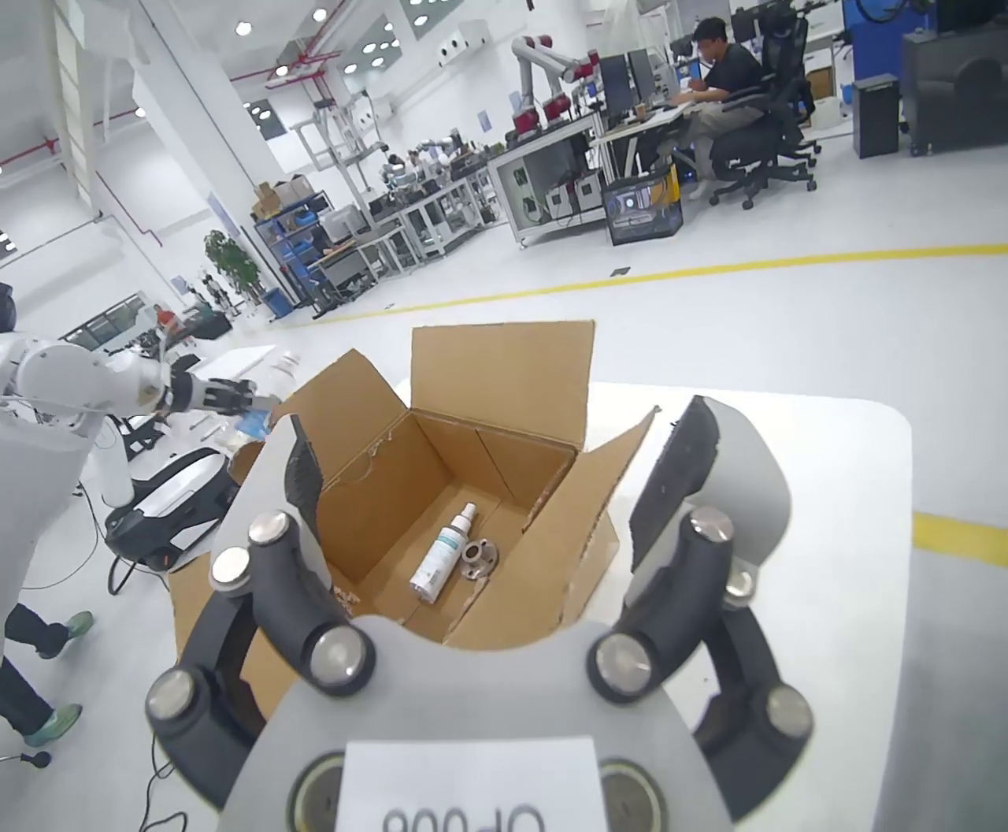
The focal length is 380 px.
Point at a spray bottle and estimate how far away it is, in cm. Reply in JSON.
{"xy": [442, 555], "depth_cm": 48.7}
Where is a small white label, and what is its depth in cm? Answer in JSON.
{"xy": [513, 784], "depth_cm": 4.5}
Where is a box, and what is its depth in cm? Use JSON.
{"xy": [491, 432], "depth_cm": 44.6}
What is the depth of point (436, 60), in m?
5.554
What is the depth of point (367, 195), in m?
5.924
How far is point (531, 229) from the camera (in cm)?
368.1
